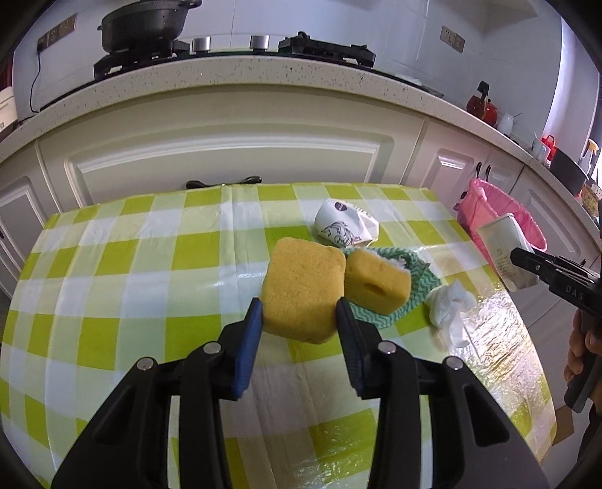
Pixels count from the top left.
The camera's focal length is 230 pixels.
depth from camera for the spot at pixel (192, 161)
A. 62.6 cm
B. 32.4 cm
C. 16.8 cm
B
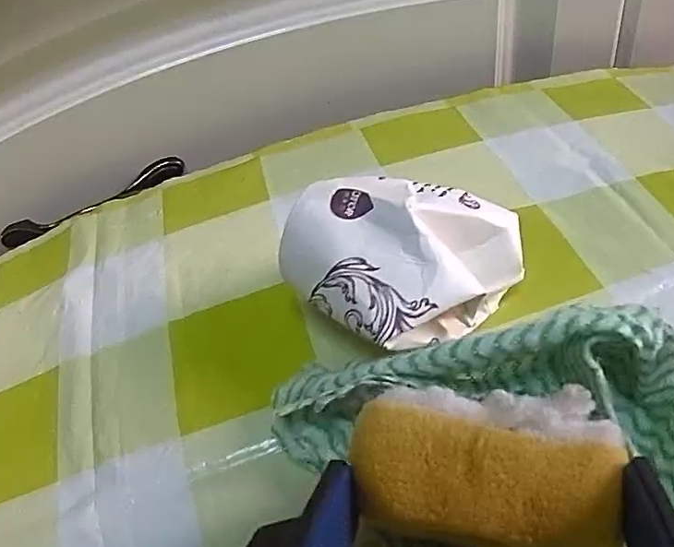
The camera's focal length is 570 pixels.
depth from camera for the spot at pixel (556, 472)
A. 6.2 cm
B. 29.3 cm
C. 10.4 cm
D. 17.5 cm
C
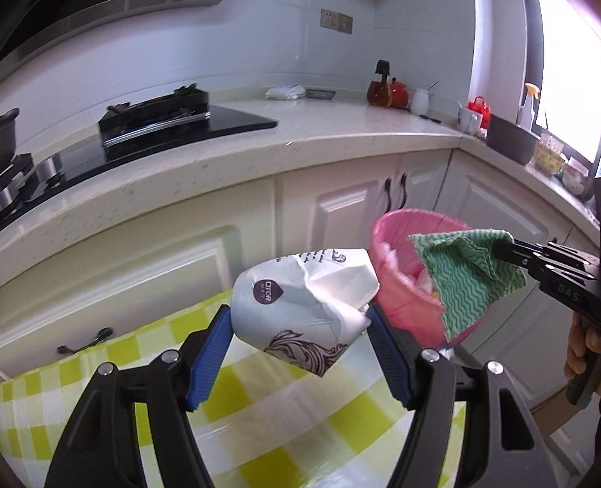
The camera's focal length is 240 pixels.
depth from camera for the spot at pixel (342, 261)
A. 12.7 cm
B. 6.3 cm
A
